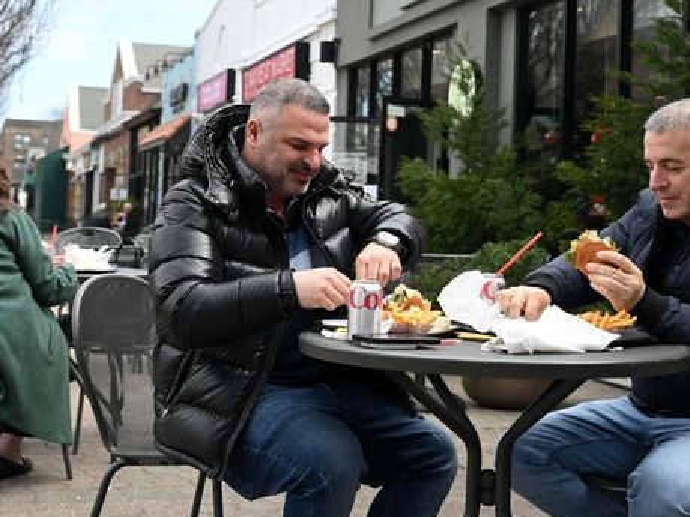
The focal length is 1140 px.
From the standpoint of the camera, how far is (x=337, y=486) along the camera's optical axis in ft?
9.45

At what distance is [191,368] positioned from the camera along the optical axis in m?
3.03

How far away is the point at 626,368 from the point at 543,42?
8.68 metres

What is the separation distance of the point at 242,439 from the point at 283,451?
14 cm

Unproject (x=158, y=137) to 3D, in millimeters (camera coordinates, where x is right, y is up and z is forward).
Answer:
(-4672, 3034, 28585)

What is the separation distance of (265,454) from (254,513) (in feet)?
6.10

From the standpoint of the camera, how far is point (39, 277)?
509 centimetres

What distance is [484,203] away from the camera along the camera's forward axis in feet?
31.5

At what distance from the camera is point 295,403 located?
120 inches

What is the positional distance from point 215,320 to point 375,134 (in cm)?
1122

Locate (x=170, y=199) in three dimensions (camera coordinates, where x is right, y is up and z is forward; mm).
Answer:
(-483, 165, 3162)

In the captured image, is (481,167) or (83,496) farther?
(481,167)

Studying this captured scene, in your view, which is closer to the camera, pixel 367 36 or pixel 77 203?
pixel 367 36

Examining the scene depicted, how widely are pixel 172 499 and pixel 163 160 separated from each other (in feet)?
85.7

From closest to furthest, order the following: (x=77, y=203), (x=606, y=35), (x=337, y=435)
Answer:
(x=337, y=435)
(x=606, y=35)
(x=77, y=203)

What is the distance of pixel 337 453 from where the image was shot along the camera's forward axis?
9.54ft

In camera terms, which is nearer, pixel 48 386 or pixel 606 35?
pixel 48 386

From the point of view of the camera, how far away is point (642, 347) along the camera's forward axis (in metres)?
2.92

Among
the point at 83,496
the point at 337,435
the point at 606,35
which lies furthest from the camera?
the point at 606,35

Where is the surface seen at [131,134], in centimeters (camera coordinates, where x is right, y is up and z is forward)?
(-759, 441, 4053)

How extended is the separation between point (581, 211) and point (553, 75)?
228 centimetres

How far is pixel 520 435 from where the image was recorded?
3.09m

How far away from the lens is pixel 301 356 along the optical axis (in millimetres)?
3260
